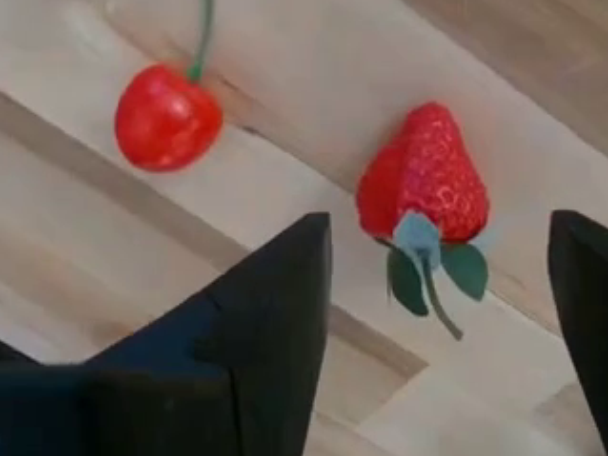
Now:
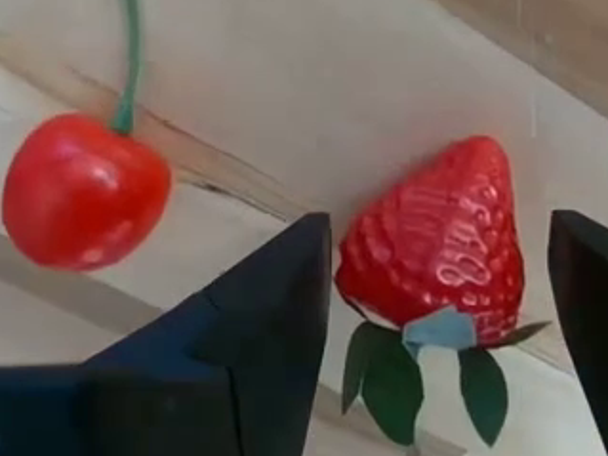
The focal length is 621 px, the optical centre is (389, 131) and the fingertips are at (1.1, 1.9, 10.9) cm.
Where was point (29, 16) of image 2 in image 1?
[141, 0]
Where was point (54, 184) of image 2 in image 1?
[148, 111]
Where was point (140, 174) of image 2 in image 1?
[203, 109]
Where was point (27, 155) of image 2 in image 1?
[132, 90]
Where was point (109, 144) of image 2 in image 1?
[184, 88]
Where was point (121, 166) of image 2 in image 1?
[191, 102]
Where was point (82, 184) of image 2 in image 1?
[166, 112]
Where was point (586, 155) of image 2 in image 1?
[515, 123]
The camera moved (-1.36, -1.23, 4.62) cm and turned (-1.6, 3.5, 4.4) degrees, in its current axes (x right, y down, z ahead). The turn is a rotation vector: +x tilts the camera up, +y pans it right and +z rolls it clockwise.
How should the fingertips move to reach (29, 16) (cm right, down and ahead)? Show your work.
Same point in image 1: (141, 0)
Lens distortion: small
Corrected for the turn = (141, 0) rotated by (1.6, -3.5, -4.4) degrees = (84, 0)
Parallax in x = 84 - 29 = 55 px
Pixels from centre = 84 - 389 = -305 px
Depth = (focal length * move right - pixels from centre * move ahead) / parallax = (621 * (-1.36) - (-305) * 4.62) / 55 = (-844.56 - (-1409.1)) / 55 = 564.54 / 55 = 10.3 cm
Right of the camera = (x - centre x) * depth / focal length = (29 - 389) * 10.3 / 621 = -6.0 cm
Down from the camera = (y - centre y) * depth / focal length = (16 - 131) * 10.3 / 621 = -1.9 cm
Offset = (right, down, depth) - fingertips = (-6.0, -1.9, 10.3) - (1.1, 1.9, 10.9) = (-7.1, -3.8, -0.6) cm
Is that point where the fingertips would close? no
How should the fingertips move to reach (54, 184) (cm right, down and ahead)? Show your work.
Same point in image 1: (148, 111)
Lens distortion: small
Corrected for the turn = (148, 111) rotated by (1.6, -3.5, -4.4) degrees = (101, 113)
Parallax in y = 113 - 184 = -71 px
Pixels from centre = 113 - 131 = -18 px
Depth = (focal length * move down - pixels from centre * move ahead) / parallax = (621 * (-1.23) - (-18) * 4.62) / (-71) = (-763.83 - (-83.16)) / (-71) = -680.67 / (-71) = 9.6 cm
Right of the camera = (x - centre x) * depth / focal length = (54 - 389) * 9.6 / 621 = -5.2 cm
Down from the camera = (y - centre y) * depth / focal length = (184 - 131) * 9.6 / 621 = 0.8 cm
Offset = (right, down, depth) - fingertips = (-5.2, 0.8, 9.6) - (1.1, 1.9, 10.9) = (-6.3, -1.1, -1.3) cm
Is that point where the fingertips would close? no
